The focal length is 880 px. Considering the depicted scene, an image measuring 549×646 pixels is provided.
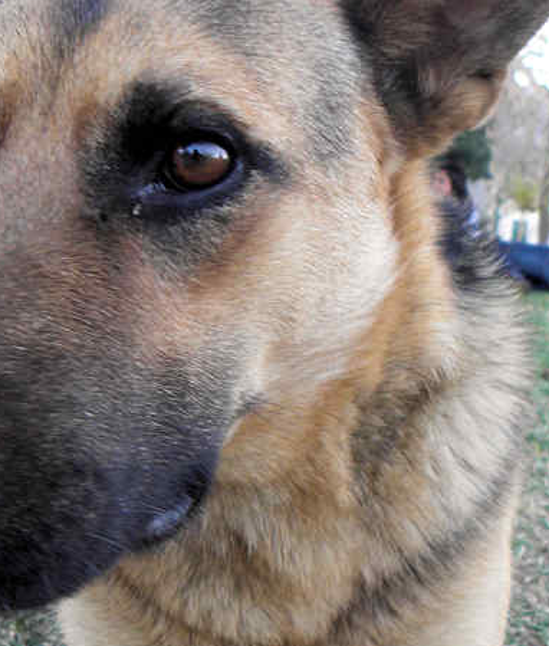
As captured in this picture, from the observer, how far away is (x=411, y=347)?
2.12 metres

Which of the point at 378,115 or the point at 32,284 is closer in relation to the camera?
the point at 32,284

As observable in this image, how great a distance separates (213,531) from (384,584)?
1.39ft

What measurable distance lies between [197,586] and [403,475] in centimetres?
56

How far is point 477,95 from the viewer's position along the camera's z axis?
2.18m

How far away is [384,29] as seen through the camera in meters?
2.14

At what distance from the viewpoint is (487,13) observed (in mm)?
2124

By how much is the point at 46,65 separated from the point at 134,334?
0.61m

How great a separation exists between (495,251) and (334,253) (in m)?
1.04

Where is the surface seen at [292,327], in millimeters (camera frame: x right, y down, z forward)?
(37, 9, 1849)

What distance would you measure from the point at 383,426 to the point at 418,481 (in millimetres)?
178

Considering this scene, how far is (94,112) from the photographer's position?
1.70 m

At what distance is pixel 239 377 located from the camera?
1.75m

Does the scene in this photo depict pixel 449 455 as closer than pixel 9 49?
No

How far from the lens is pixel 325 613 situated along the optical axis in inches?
80.8

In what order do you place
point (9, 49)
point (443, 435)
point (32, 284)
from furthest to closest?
1. point (443, 435)
2. point (9, 49)
3. point (32, 284)

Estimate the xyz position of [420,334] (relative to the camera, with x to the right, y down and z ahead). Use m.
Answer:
(0.35, 0.03, 2.13)

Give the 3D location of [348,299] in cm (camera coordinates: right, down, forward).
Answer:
(16, -5, 195)

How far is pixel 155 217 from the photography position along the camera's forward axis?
5.55ft

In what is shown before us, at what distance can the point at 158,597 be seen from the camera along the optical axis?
2.09 metres

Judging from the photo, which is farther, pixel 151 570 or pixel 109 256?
pixel 151 570

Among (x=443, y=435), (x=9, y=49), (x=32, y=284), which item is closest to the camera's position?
(x=32, y=284)

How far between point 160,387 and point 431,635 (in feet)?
3.17
